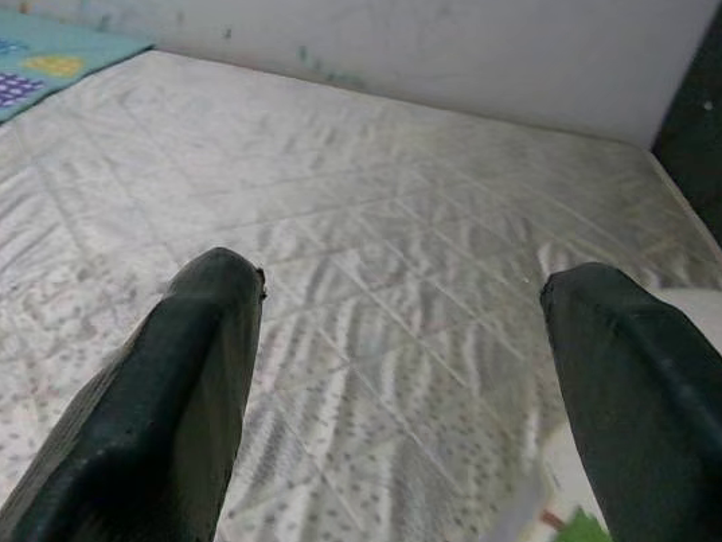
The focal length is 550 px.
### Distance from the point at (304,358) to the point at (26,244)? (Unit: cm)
My estimate is 39.4cm.

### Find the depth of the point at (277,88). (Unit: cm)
About 125.1cm from the camera.

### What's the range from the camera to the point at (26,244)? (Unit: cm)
69.4cm or so.

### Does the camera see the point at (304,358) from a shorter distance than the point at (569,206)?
yes

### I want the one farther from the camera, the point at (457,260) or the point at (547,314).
It would be the point at (457,260).

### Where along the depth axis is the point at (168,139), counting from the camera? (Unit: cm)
Around 97.2cm.

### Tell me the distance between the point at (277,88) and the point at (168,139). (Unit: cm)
About 36.8cm apart.

